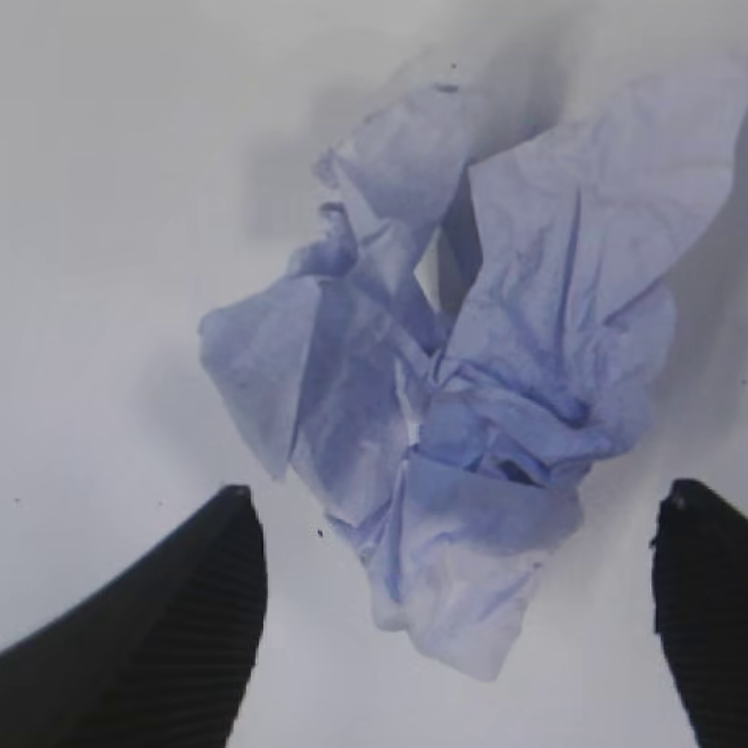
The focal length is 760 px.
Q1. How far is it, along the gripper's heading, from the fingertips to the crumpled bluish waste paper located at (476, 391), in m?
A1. 0.020

